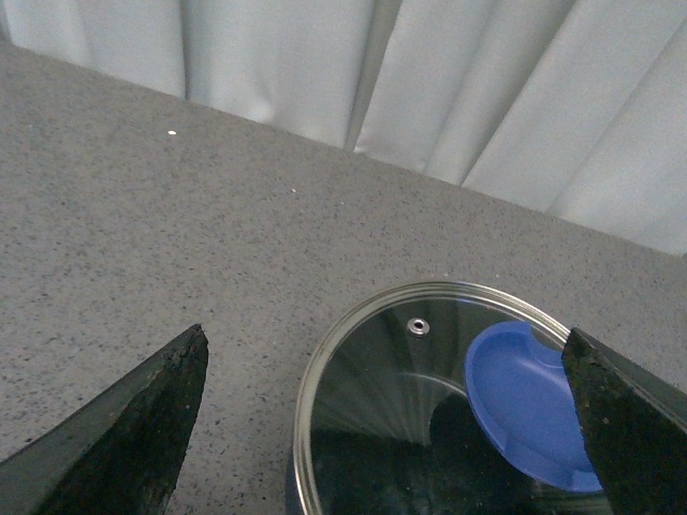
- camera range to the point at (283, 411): 10.1 in
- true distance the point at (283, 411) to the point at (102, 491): 7.9 in
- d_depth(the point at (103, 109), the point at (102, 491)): 14.0 in
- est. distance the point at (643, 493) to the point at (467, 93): 15.4 in
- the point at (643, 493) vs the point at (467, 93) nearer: the point at (643, 493)
